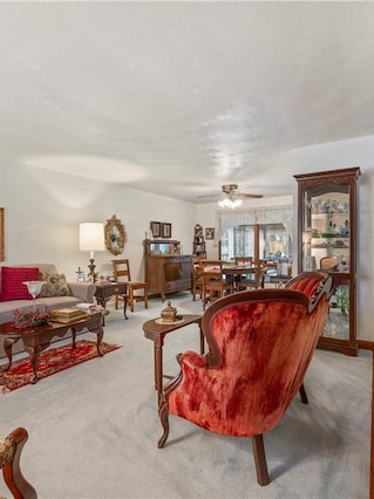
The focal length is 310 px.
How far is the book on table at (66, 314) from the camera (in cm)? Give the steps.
Opposite edges: (50, 317), (87, 312)
Actual span ≈ 36.9 cm
Span in the image = √((87 - 50)² + (317 - 312)²) = 37 px
Depth = focal length × actual span / span in the image = 310 × 36.9 / 37 = 309.2 cm
